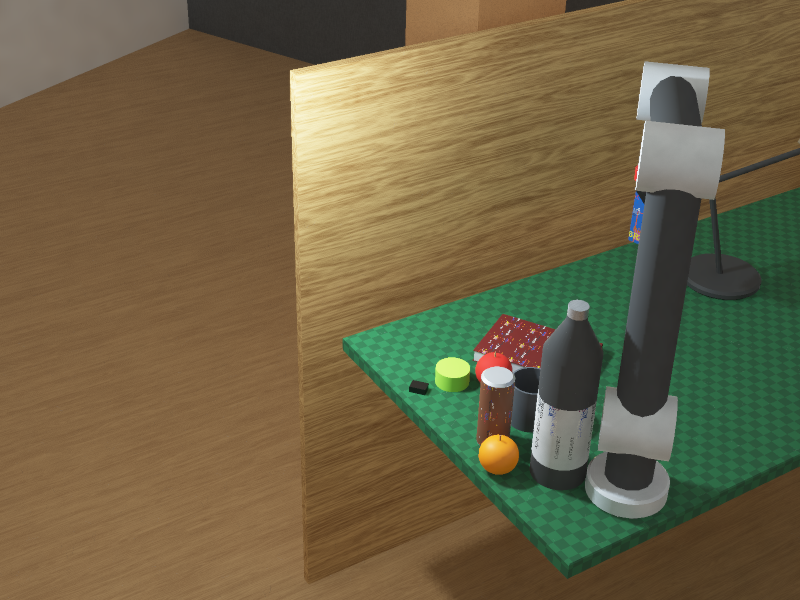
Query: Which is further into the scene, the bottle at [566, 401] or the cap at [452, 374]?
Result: the cap
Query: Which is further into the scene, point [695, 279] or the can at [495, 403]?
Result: point [695, 279]
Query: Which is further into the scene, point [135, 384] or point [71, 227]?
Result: point [71, 227]
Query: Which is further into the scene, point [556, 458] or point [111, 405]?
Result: point [111, 405]
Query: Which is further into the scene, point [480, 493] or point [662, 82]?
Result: point [480, 493]
